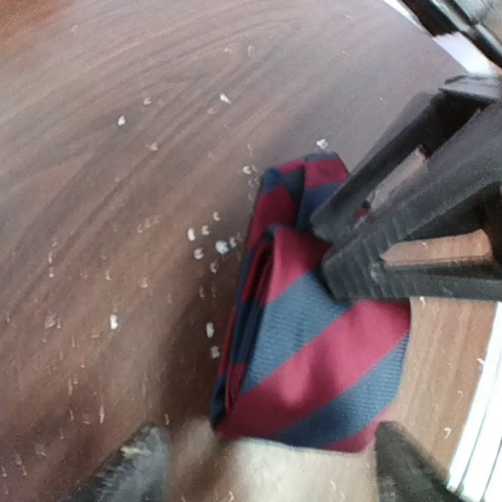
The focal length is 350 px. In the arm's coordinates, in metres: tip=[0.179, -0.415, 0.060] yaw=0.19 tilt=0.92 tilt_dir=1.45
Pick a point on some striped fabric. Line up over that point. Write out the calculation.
Striped fabric: at (311, 370)
Going straight down, the gripper lands at: (253, 437)
Offset right in the image ≈ 0.013 m
Offset up in the image ≈ 0.021 m
Image right, in the arm's axes = (cos(yaw), sin(yaw)) = (cos(0.19), sin(0.19)) = (0.982, 0.189)
Image up, in the arm's axes = (-sin(yaw), cos(yaw)) = (-0.189, 0.982)
Move = offset right · image right + offset up · image up = 0.013 · (0.982, 0.189) + 0.021 · (-0.189, 0.982) = (0.009, 0.023) m
Target = tip + move = (0.179, -0.415) + (0.009, 0.023) = (0.188, -0.392) m
Distance to move = √(0.009² + 0.023²) = 0.025 m
Lined up before moving (within 0.02 m)? 0.025 ≥ 0.02, so no
